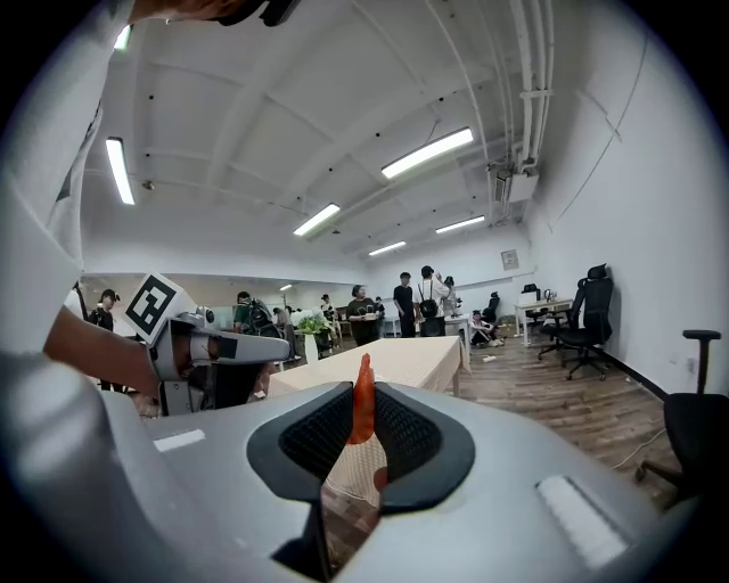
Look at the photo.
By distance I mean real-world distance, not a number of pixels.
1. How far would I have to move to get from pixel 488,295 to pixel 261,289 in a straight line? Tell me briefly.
Roughly 7.52 metres in a straight line.
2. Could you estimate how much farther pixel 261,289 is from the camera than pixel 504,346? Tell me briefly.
2.99 metres.
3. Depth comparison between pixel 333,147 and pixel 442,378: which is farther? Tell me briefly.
Farther: pixel 333,147
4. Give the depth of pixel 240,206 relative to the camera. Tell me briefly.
Approximately 3.05 metres.
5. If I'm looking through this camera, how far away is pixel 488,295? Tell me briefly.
Approximately 4.52 metres.
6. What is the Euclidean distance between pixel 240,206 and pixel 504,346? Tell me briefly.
Somewhere around 6.13 metres.
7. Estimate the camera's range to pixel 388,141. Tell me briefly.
Roughly 2.21 metres.
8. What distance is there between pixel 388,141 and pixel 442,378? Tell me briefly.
3.23 metres or so.
